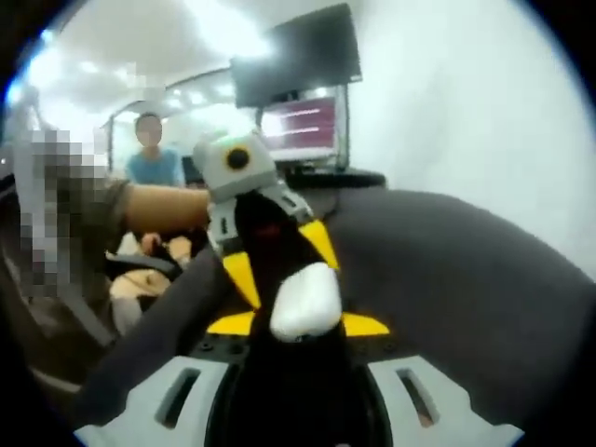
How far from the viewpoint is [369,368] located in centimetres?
5.2

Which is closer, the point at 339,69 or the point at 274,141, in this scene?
the point at 339,69

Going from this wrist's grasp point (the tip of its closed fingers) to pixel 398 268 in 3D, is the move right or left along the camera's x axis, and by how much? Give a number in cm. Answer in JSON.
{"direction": "right", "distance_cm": 9.0}

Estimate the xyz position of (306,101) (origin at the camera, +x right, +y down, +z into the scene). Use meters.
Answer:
(0.033, -0.504, 0.690)

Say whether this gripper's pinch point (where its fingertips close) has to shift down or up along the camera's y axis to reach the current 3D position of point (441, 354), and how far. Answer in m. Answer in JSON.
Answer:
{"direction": "down", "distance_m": 0.025}

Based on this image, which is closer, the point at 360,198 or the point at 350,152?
the point at 360,198

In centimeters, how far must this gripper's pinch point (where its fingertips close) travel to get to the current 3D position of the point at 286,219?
8.4

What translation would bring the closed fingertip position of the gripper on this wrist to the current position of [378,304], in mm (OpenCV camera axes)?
(50, 6, 7)

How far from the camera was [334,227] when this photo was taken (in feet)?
0.981

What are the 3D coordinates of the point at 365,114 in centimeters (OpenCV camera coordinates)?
(61.7, -102.5, 154.7)

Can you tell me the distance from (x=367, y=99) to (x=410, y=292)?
1.818 metres

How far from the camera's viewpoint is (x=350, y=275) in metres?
0.176

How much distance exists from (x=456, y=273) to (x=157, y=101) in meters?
4.054

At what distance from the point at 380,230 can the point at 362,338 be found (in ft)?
0.762

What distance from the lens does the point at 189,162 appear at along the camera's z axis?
1930 millimetres

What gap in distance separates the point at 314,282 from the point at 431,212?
40.4 centimetres

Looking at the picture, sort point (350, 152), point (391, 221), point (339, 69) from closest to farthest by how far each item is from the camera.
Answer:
point (391, 221) < point (339, 69) < point (350, 152)

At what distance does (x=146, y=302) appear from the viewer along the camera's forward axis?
0.321 m

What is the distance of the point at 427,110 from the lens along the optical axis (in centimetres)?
65.5

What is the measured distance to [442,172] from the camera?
2.135ft

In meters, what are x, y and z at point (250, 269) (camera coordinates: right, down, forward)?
(-0.035, 0.033, 0.139)

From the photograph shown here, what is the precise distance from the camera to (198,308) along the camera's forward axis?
0.429 ft

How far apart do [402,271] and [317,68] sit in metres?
0.715

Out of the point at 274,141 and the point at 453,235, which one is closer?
the point at 453,235

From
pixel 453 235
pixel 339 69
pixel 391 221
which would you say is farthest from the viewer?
pixel 339 69

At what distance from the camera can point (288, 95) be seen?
71.2cm

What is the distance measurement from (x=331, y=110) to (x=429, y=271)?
0.672 meters
